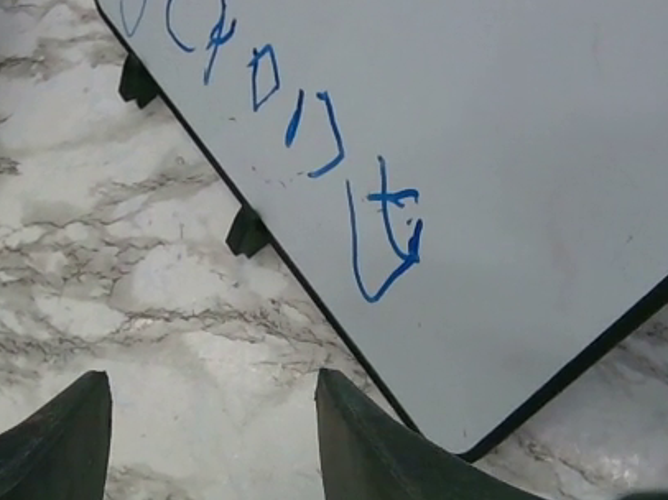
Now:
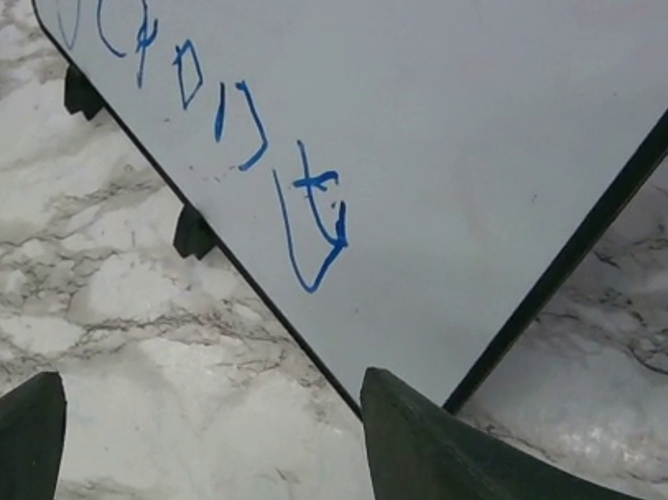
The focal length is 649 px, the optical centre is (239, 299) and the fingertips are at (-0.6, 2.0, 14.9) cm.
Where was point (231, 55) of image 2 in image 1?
[315, 64]
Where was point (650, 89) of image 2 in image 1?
out of view
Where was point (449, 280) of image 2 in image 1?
[526, 306]
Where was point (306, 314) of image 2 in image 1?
[364, 323]
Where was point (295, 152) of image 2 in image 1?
[374, 166]
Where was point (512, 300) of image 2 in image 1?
[590, 332]
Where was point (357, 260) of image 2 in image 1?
[428, 276]
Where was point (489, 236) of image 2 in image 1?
[575, 269]
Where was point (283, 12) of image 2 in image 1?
[382, 30]
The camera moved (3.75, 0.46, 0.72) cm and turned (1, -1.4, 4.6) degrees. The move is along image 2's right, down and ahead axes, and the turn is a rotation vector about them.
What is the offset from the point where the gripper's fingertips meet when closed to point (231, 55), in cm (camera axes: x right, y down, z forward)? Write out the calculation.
Match in image 1: (315, 64)
Lens distortion: small
With the camera's turn undone = (315, 64) rotated by (-1, 1.4, -4.6) degrees = (312, 70)
Parallax in x = 312 − 231 = 81 px
Pixels from centre = 312 − 239 = 73 px
Depth = (focal length × move right − pixels from centre × move ahead) ÷ parallax = (649 × 3.75 − 73 × 0.72) ÷ 81 = (2433.75 − 52.56) ÷ 81 = 2381.19 ÷ 81 = 29.4 cm
Right of the camera ≈ -0.4 cm
Down from the camera ≈ -11.2 cm
From the fingertips = (right, down, depth) − fingertips = (-0.4, -11.2, 29.4) − (-0.6, 2.0, 14.9) = (0.2, -13.2, 14.5) cm
Between the fingers? no
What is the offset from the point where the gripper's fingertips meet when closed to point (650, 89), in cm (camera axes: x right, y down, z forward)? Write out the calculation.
Match in image 1: out of view, so can't triangulate
Depth by eye ≈ 15.4 cm
Right of the camera ≈ 9.9 cm
Down from the camera ≈ -5.1 cm
From the fingertips = (right, down, depth) − fingertips = (9.9, -5.1, 15.4) − (-0.6, 2.0, 14.9) = (10.5, -7.1, 0.5) cm
Between the fingers? no
